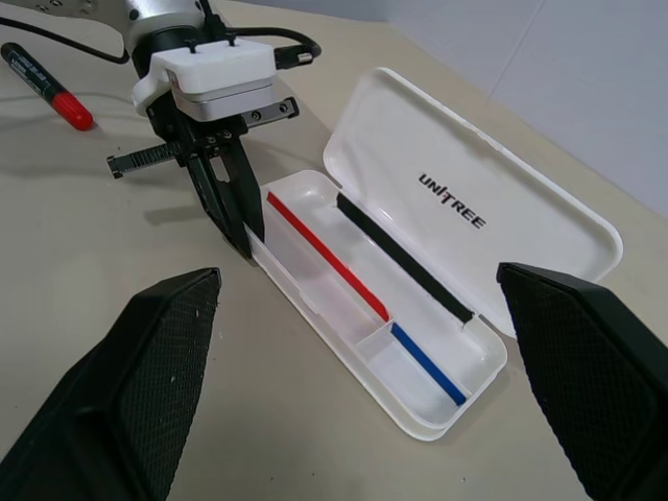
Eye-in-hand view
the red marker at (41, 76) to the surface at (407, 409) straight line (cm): 36
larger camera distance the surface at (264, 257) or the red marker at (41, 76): red marker at (41, 76)
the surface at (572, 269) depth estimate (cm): 24
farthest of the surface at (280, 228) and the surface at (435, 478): surface at (280, 228)
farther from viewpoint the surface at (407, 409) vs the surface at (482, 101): surface at (482, 101)
